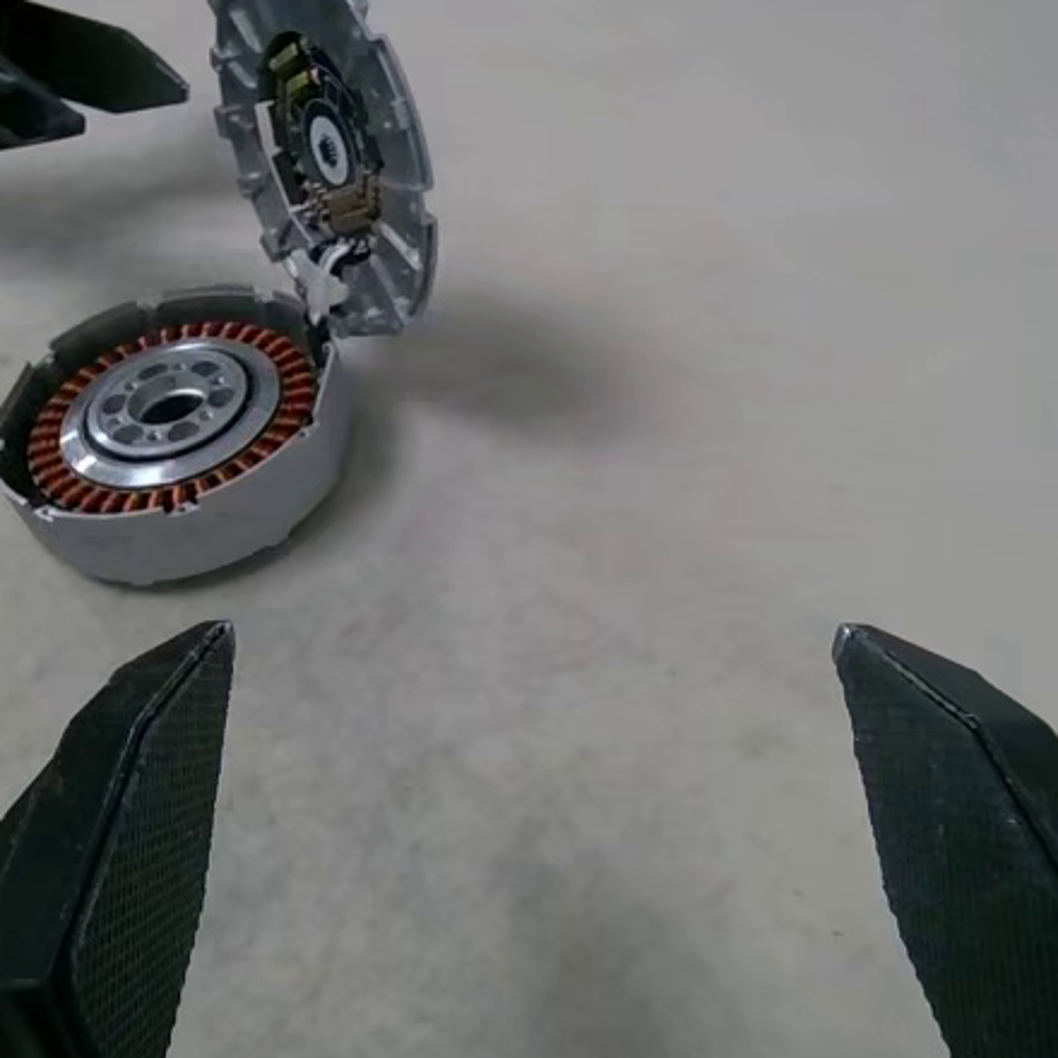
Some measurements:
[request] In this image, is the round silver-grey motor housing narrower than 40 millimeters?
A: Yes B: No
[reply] B
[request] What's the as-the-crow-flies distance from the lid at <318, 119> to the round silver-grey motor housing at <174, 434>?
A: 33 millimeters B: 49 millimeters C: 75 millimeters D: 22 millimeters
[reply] C
